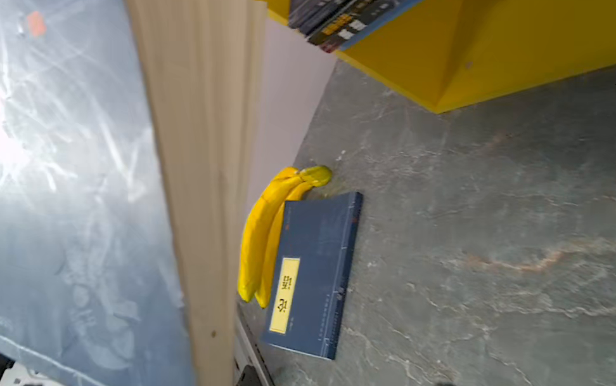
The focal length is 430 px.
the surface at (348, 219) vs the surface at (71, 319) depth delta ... 396 mm
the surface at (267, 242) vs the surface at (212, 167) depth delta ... 531 mm
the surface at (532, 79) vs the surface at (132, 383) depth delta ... 249 mm
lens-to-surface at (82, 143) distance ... 111 mm
